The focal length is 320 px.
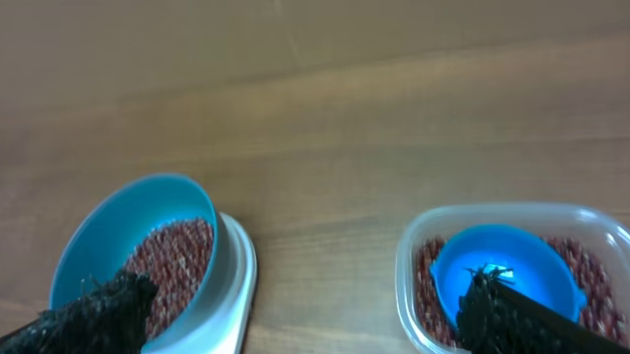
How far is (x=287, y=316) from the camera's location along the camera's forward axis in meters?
0.321

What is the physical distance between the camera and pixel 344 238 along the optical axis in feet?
1.143

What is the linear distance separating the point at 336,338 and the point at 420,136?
0.244 metres

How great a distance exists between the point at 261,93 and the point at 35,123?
51.5 centimetres

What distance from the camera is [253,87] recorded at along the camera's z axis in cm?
52.4

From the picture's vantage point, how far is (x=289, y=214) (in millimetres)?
382

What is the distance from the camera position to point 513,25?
1.348ft

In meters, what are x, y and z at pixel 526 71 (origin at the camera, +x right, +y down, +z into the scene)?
(0.263, -0.131, 0.400)

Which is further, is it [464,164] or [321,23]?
[321,23]

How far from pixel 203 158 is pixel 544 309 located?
0.455m

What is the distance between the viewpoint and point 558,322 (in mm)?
66

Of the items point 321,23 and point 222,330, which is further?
point 321,23

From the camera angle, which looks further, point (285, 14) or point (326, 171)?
point (285, 14)

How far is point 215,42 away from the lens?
1.599 ft

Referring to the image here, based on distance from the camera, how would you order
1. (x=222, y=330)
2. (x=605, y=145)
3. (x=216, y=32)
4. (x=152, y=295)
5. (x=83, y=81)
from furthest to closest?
1. (x=83, y=81)
2. (x=216, y=32)
3. (x=605, y=145)
4. (x=222, y=330)
5. (x=152, y=295)

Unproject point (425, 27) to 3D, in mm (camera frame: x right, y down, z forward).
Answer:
(146, -199, 428)

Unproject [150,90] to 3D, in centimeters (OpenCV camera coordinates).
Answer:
(-30.8, -16.2, 59.6)

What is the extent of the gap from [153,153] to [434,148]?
41.6cm

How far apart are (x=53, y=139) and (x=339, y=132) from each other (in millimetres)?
562

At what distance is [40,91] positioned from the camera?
634 mm

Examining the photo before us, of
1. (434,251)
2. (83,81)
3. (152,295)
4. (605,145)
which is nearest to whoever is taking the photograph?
(152,295)

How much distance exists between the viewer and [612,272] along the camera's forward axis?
0.233 m

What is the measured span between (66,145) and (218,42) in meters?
0.357
